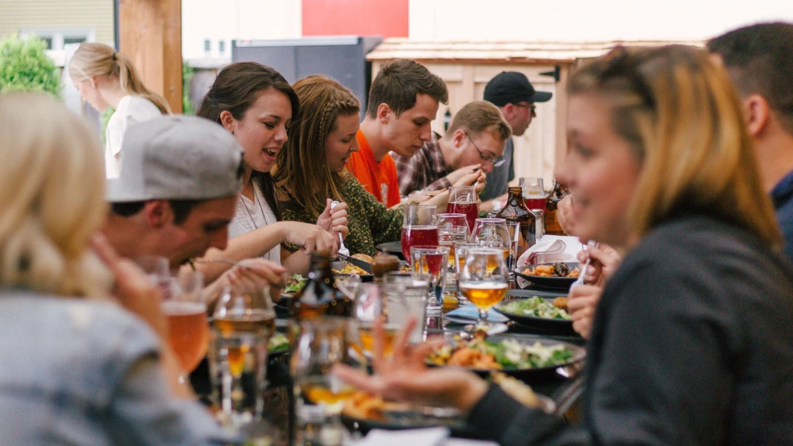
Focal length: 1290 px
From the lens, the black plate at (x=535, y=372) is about 203 cm away.
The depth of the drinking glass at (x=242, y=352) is 170 cm.
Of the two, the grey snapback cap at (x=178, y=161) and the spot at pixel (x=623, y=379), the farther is the grey snapback cap at (x=178, y=161).
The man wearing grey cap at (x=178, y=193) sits 207 cm from the camera.
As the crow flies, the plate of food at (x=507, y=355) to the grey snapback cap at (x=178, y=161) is 61 cm.
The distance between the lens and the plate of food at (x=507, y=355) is 206 cm.
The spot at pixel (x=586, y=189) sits 170 cm from the camera.
